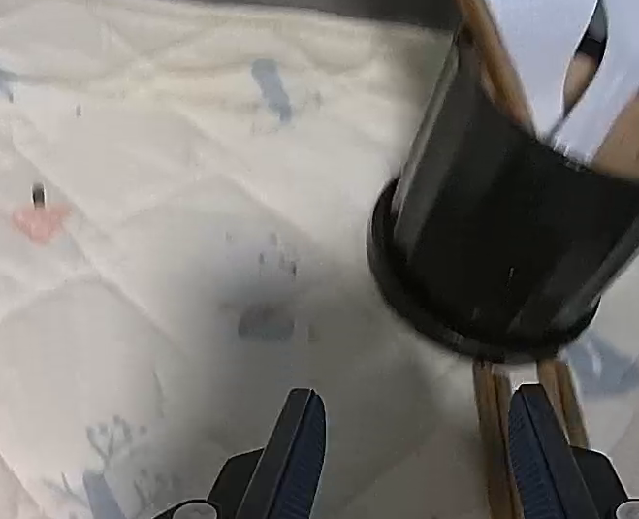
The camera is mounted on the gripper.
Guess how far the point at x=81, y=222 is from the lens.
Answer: approx. 25.3 centimeters
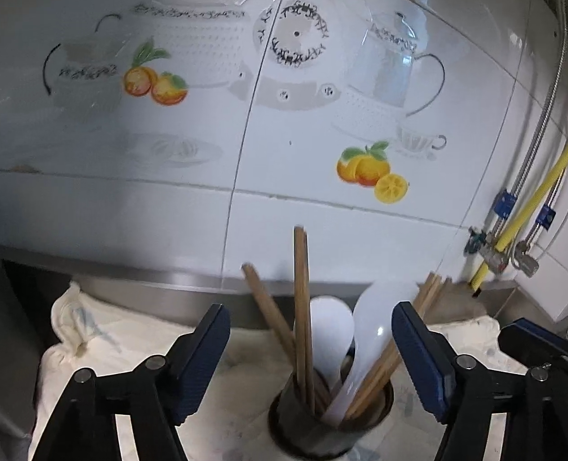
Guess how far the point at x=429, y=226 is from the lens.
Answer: approx. 34.8 centimeters
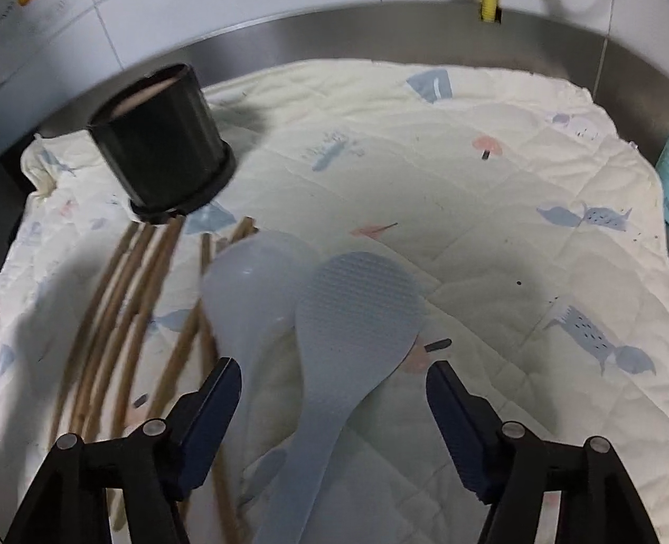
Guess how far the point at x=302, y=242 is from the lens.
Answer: approx. 21.8 centimeters
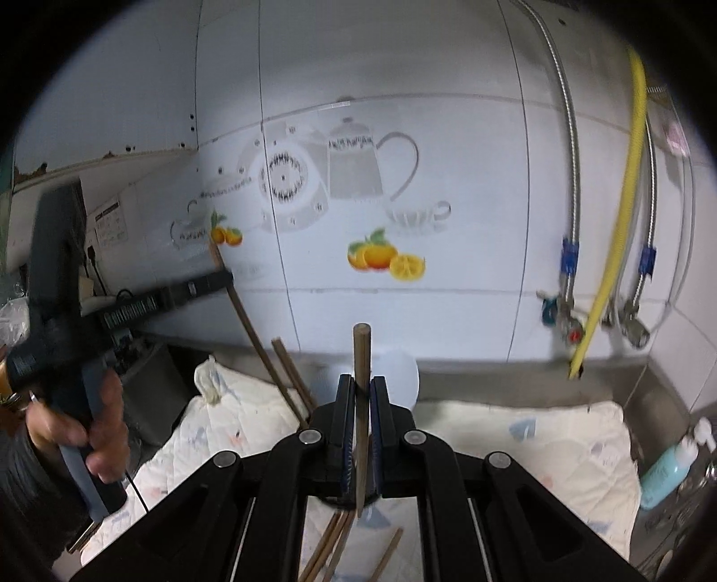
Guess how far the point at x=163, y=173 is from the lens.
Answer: approx. 34.7 centimeters
